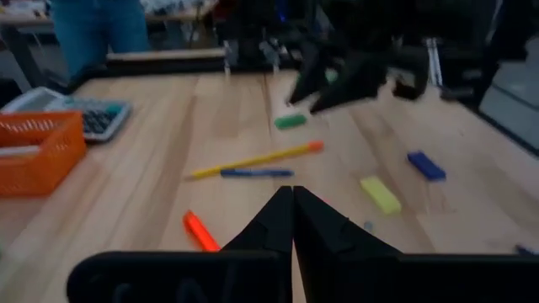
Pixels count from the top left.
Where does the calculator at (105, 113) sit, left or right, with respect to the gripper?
left
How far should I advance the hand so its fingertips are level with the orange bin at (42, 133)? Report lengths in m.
0.255 metres
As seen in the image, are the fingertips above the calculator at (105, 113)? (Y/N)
N
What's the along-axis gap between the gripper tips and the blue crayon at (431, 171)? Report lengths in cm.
20.2 centimetres
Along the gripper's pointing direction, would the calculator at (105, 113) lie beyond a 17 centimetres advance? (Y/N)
Y
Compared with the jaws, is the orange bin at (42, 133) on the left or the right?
left
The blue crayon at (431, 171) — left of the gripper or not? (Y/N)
N
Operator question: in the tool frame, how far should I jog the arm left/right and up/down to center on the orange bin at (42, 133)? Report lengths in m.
left by 0.321 metres and down by 0.043 metres
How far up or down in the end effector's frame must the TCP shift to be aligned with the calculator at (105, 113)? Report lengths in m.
down by 0.031 metres
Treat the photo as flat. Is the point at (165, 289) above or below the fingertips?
below
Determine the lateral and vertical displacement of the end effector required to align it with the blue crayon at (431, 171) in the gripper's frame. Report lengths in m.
right by 0.181 metres and down by 0.075 metres
